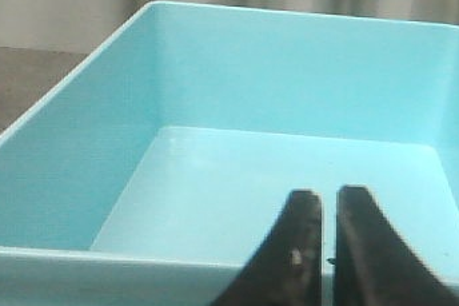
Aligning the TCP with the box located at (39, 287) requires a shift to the left.
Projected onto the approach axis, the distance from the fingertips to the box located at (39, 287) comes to 7.6 centimetres.
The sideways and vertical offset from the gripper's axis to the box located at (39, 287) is 8.9 centimetres left and 6.2 centimetres down.
